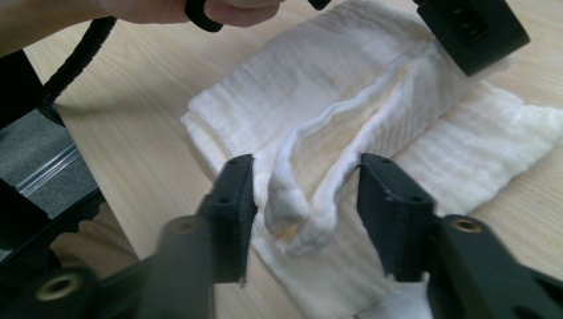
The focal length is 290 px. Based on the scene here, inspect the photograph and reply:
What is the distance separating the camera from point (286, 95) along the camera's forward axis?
0.180 m

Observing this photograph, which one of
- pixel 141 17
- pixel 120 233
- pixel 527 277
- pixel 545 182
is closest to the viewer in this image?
pixel 527 277

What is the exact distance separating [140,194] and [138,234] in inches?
1.02

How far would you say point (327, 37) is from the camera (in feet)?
0.626

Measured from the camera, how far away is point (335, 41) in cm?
18.7

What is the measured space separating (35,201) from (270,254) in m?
1.390

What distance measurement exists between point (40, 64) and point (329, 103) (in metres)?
0.297

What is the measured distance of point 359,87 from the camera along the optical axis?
16.3cm

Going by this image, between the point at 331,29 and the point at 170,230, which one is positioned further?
the point at 331,29

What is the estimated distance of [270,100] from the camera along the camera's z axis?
0.182m

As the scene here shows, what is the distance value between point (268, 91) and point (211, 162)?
2.32 inches

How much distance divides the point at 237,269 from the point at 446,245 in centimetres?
5.0

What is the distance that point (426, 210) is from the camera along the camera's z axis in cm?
7.0

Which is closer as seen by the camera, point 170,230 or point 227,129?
point 170,230

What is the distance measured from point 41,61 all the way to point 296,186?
323mm

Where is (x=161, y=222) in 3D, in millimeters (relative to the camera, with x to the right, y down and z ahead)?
(-66, 35, 159)

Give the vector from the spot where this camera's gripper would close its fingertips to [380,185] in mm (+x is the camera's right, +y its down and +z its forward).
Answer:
(19, 1, -31)

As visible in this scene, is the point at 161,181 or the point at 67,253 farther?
the point at 67,253

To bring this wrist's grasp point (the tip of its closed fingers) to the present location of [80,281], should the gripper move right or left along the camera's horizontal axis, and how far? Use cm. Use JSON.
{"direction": "left", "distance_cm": 4.6}

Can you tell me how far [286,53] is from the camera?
0.648 ft

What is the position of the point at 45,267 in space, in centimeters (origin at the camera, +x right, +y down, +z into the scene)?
(-20.1, 9.3, 24.4)

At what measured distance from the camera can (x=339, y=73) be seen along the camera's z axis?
0.569ft

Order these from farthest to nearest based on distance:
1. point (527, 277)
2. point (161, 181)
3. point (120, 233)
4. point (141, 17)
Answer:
1. point (120, 233)
2. point (161, 181)
3. point (141, 17)
4. point (527, 277)

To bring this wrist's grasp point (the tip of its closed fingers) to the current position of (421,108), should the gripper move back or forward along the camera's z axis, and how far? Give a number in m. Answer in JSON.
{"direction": "forward", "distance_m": 0.022}

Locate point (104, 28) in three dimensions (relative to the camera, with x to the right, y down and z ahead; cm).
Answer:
(-11.3, -8.4, 18.3)

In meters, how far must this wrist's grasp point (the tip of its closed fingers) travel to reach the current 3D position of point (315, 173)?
0.014

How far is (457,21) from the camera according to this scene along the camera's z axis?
11.4cm
